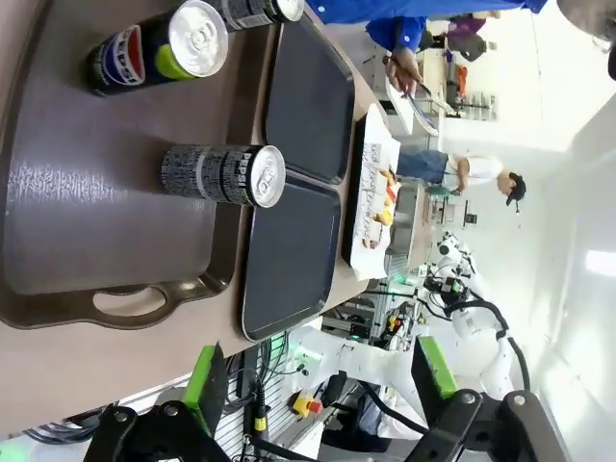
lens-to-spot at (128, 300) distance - 0.3 m
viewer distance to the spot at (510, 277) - 3.8 m
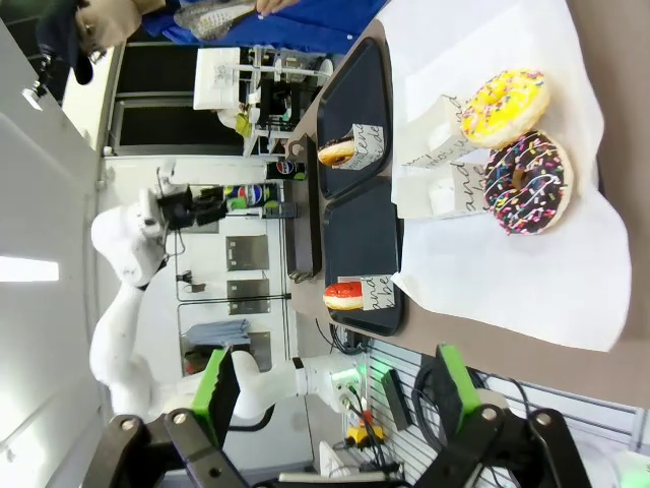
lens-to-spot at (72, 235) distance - 3.0 m
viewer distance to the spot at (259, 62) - 2.4 m
